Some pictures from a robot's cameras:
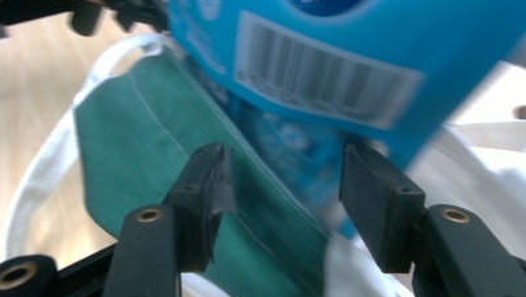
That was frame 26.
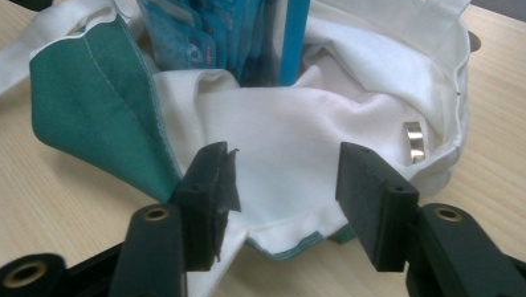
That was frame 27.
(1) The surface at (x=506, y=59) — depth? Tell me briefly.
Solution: 10.7in, roughly.
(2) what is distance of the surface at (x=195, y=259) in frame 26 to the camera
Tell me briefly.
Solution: Looks like 2.9in.
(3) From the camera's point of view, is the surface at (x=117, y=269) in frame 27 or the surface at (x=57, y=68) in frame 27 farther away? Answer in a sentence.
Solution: The surface at (x=57, y=68) in frame 27 is further.
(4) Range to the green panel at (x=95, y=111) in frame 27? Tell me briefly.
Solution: About 6.2in.
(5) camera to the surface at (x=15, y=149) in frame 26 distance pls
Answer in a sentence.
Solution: The depth is 10.6in.
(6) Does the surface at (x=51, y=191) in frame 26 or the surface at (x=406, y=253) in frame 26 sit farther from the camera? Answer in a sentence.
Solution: I'd go with the surface at (x=51, y=191) in frame 26.
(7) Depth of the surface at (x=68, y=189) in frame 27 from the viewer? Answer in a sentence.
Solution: I'd estimate 7.3in.
